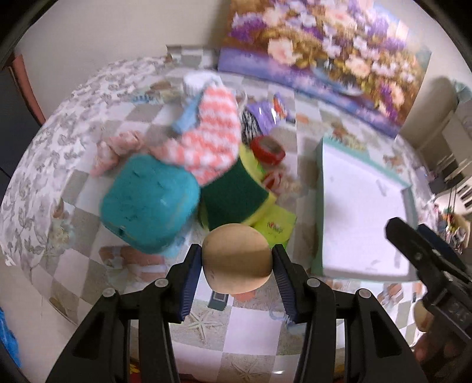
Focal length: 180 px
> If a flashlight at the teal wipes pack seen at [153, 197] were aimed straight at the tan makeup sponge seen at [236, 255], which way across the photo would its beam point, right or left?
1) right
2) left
1
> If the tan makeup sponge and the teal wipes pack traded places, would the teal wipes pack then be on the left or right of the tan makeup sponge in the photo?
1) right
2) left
1
